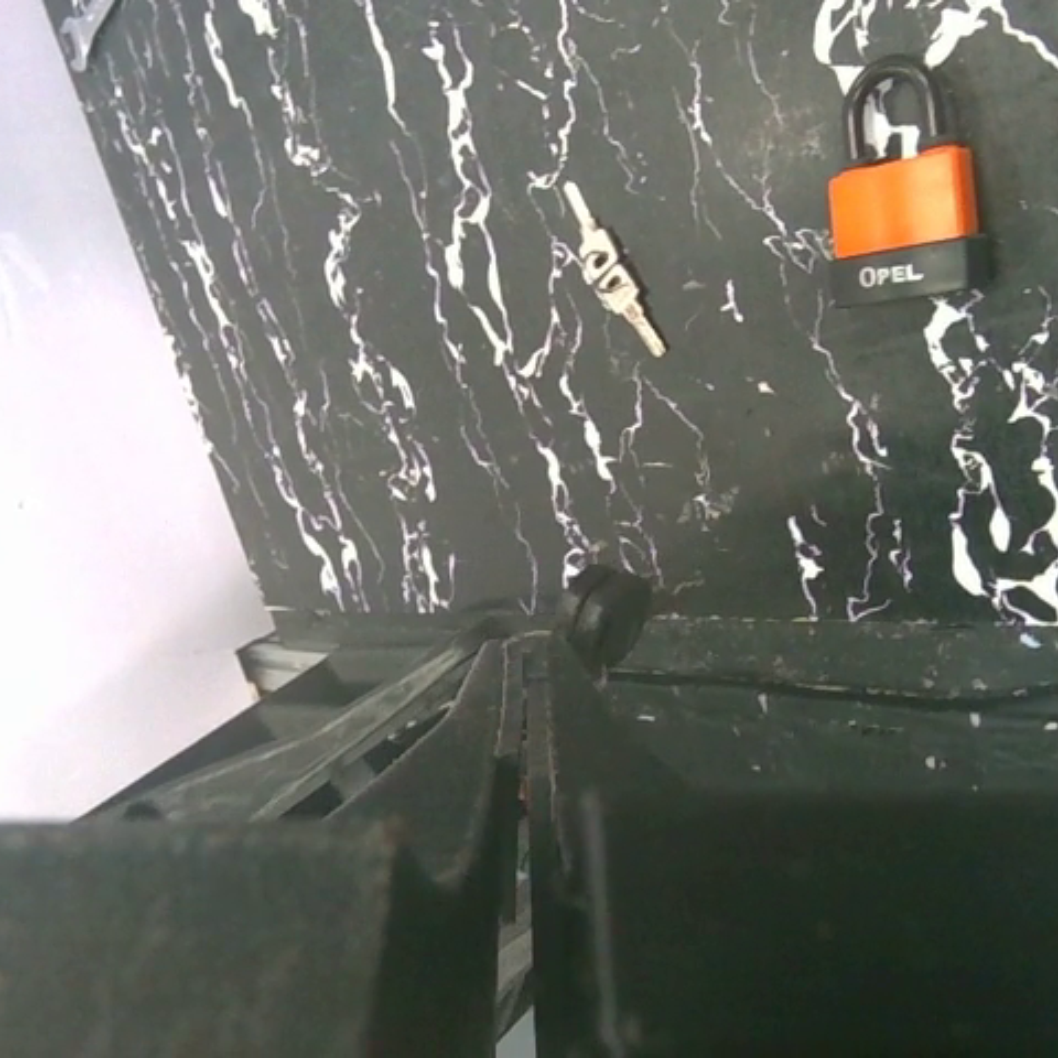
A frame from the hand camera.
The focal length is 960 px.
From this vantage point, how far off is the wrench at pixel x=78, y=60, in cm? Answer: Around 66.5 cm.
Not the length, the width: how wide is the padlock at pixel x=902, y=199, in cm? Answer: Around 4.1 cm.
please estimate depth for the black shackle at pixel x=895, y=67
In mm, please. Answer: Around 289 mm.
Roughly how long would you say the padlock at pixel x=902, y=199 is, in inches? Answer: Around 2.9 in.
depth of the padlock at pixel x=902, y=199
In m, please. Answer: Around 0.285 m.
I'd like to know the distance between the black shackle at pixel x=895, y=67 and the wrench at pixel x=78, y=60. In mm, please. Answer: Around 606 mm.
